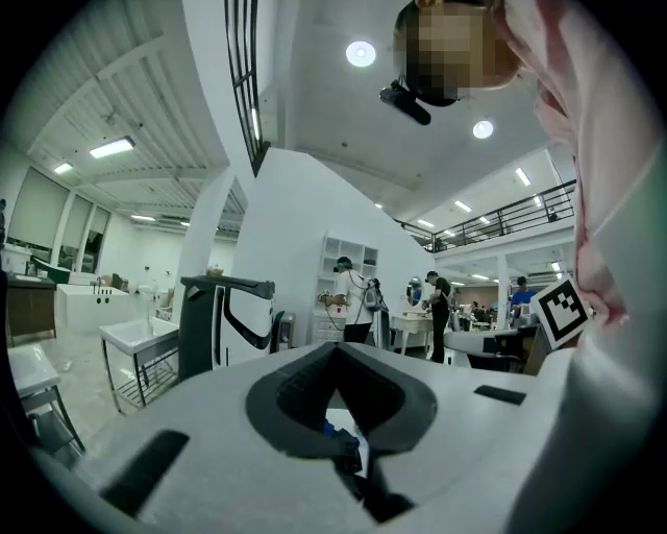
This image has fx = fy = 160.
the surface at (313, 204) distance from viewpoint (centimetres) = 262
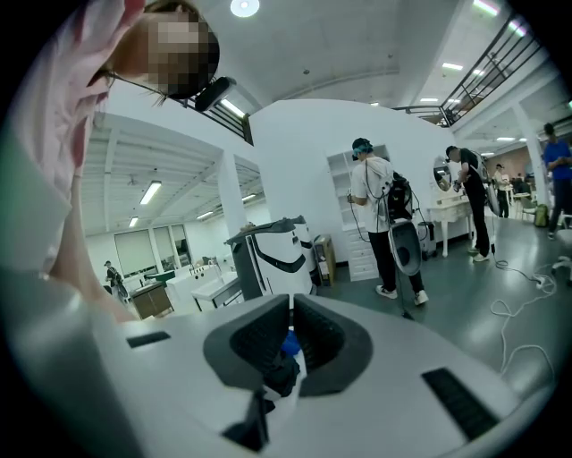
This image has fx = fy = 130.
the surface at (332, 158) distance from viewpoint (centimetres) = 192
